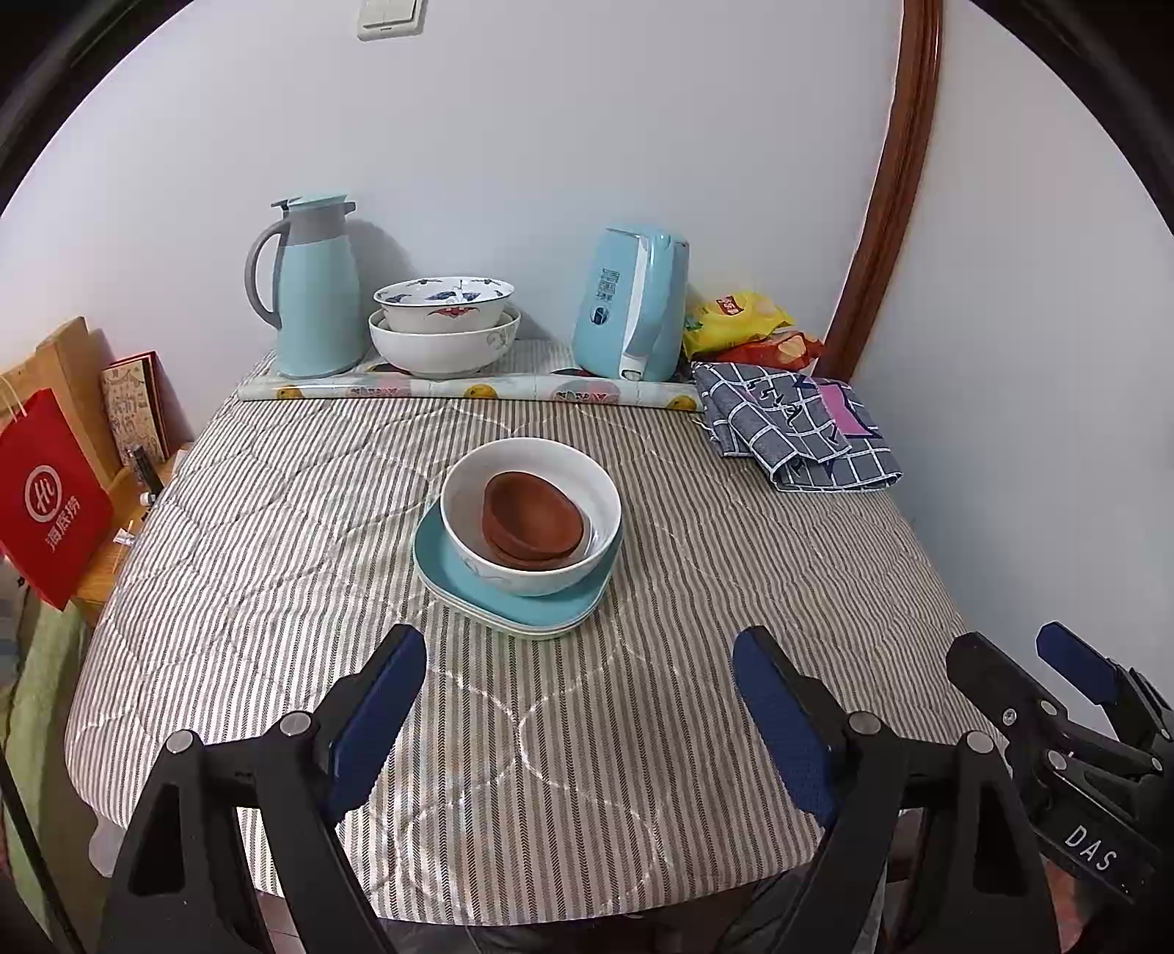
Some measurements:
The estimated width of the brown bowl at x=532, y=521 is 7.0 centimetres.
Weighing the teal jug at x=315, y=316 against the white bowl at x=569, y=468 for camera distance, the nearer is the white bowl.
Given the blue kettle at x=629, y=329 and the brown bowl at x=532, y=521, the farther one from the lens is the blue kettle.
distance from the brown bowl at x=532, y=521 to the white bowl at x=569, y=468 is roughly 5.3 centimetres
